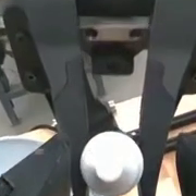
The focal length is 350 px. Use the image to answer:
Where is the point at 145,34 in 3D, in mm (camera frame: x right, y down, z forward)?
(23, -31, 170)

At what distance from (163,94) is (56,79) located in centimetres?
4.2

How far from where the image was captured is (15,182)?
0.073 meters

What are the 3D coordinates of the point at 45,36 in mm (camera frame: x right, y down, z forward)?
(-22, -25, 145)

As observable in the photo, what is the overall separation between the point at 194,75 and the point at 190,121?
2.056ft

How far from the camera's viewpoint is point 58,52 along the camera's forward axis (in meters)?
0.143

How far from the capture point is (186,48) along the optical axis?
0.138 m

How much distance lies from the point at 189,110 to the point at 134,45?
2.131ft

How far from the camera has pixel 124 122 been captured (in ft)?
2.711

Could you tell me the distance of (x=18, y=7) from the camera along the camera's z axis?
0.475 ft

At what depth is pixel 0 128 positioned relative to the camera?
2.182 m

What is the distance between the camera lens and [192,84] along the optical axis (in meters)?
0.171

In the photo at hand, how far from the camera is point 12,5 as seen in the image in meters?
0.145

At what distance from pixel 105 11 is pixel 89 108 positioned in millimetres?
48
